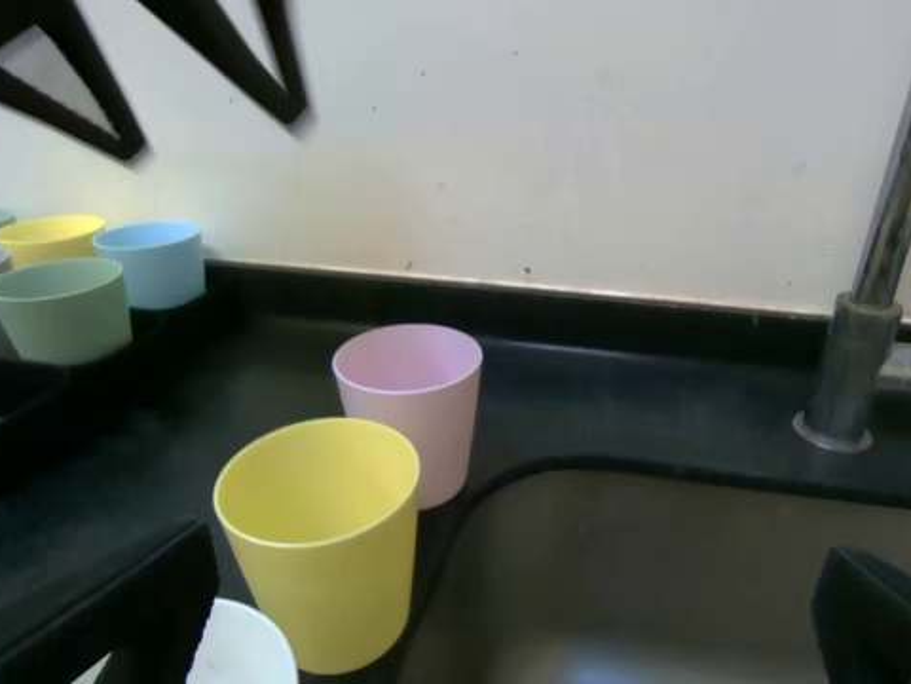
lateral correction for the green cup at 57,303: left
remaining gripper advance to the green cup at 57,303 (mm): 275
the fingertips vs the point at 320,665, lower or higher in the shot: higher
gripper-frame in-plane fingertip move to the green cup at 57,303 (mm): left by 292; down by 84
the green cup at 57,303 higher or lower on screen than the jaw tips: higher
